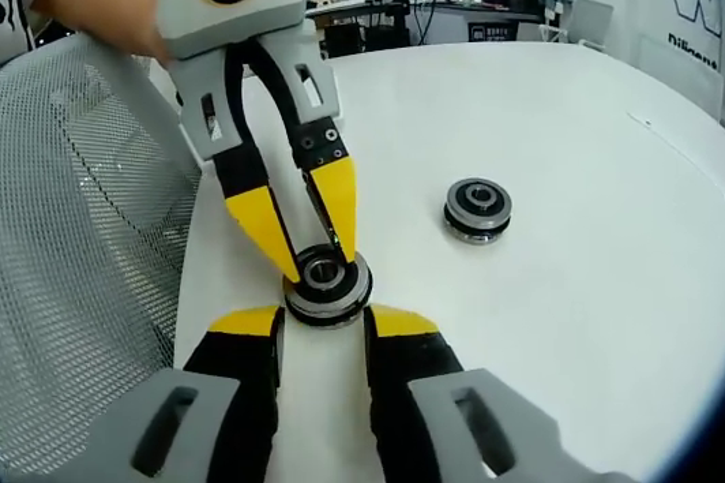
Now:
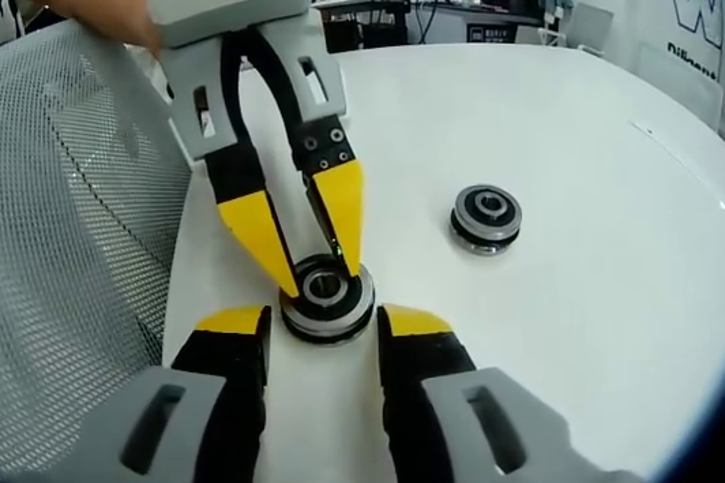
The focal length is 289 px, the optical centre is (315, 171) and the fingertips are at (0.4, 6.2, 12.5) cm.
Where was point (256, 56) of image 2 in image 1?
[257, 64]
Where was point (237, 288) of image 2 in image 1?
[246, 279]
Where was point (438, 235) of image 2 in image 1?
[431, 225]
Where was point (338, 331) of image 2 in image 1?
[337, 312]
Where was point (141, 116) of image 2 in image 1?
[149, 122]
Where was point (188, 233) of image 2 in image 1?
[199, 229]
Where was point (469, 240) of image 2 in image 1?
[462, 230]
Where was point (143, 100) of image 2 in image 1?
[151, 106]
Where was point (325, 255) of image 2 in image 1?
[324, 245]
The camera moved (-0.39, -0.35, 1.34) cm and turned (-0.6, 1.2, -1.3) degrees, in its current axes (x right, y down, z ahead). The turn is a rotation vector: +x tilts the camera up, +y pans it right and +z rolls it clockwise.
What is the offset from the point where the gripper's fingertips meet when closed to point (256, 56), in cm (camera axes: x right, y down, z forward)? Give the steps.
In image 1: (257, 64)
Lens distortion: small
With the camera's turn undone = (257, 64) rotated by (0.6, -1.2, 1.3) degrees = (253, 59)
Parallax in x = 253 - 256 = -3 px, too small to triangulate
Depth ~ 13.2 cm
Right of the camera ~ -2.9 cm
Down from the camera ~ -5.6 cm
Offset = (right, down, depth) - fingertips = (-2.9, -5.6, 13.2) - (0.4, 6.2, 12.5) = (-3.3, -11.8, 0.7) cm
Would the fingertips close on that exact spot? no
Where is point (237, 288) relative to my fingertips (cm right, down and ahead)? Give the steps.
In image 1: (246, 279)
Lens distortion: too large to triangulate
Depth ~ 14.2 cm
Right of the camera ~ -4.2 cm
Down from the camera ~ 6.3 cm
Offset = (right, down, depth) - fingertips = (-4.2, 6.3, 14.2) - (0.4, 6.2, 12.5) = (-4.6, 0.1, 1.7) cm
Would the fingertips close on that exact spot? no
